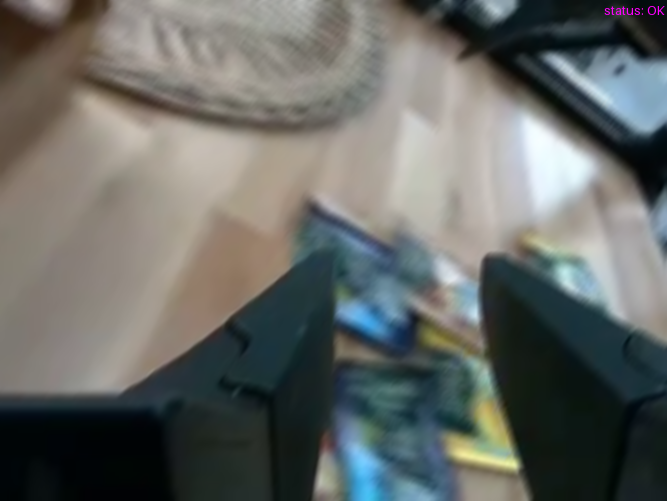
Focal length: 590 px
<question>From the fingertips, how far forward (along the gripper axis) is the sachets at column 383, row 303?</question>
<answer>Around 0.156 m to go.</answer>
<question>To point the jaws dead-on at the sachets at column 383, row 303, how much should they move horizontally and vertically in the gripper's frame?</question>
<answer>Shift it 0.003 m left and 0.100 m down.</answer>
